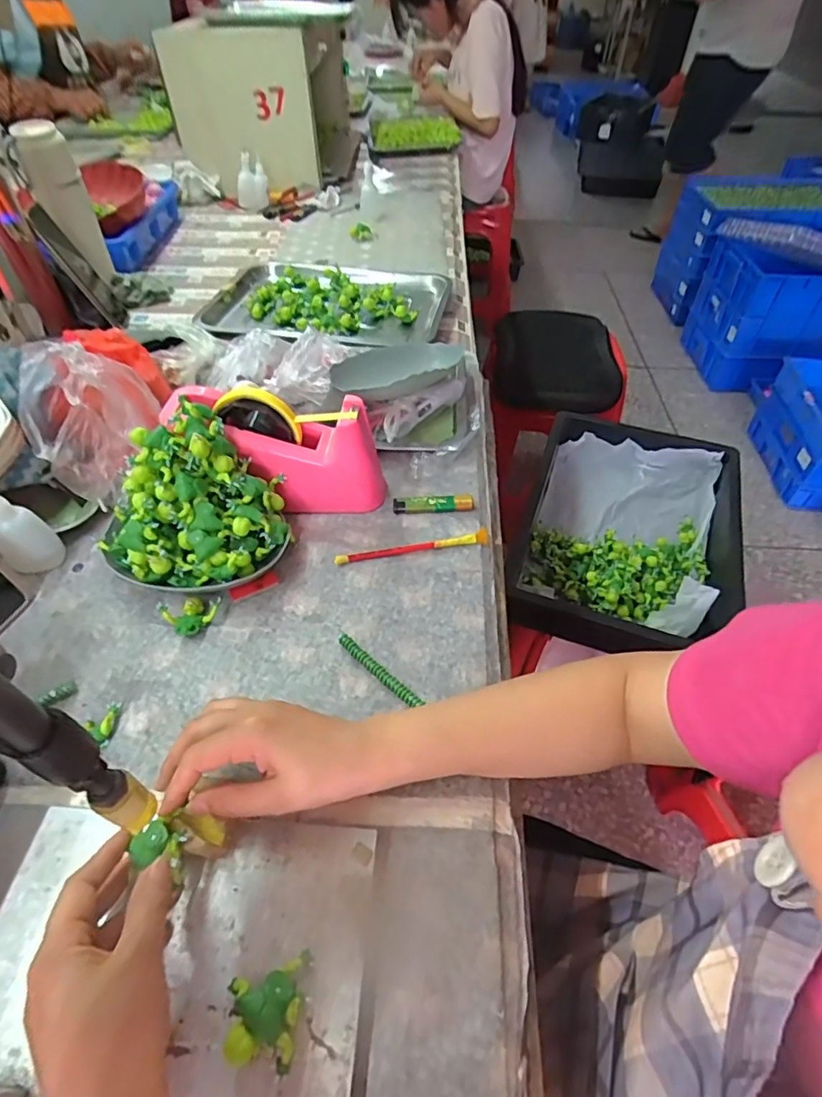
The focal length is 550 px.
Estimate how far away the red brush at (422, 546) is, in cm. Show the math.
Opposite edges: (334, 558), (488, 536)
Actual size across the line of sight ~ 14.8 cm
Size in pixels = sqrt((488 - 334)**2 + (558 - 536)**2) = 156 px
Distance from the camera = focal length * actual size / size in pixels = 550 * 14.8 / 156 = 52.2 cm
